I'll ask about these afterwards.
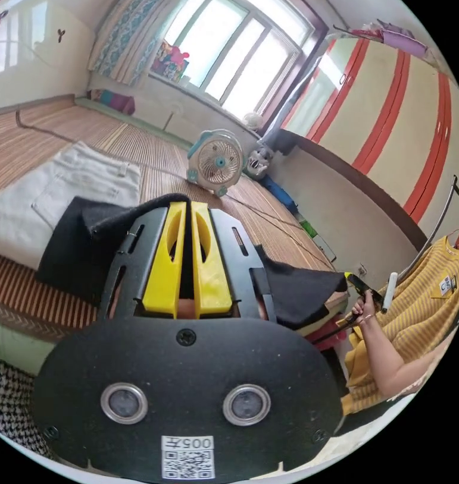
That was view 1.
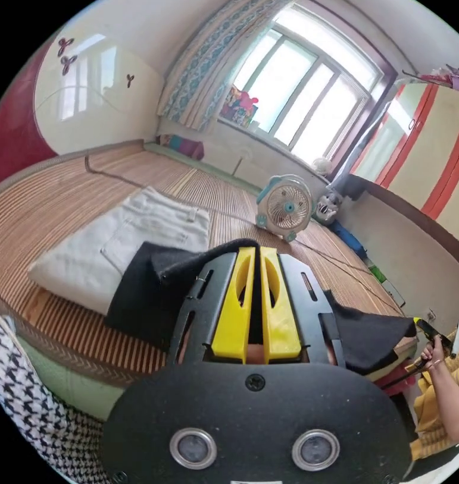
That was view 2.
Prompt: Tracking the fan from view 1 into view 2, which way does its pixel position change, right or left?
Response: right

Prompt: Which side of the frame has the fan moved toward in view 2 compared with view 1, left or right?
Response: right

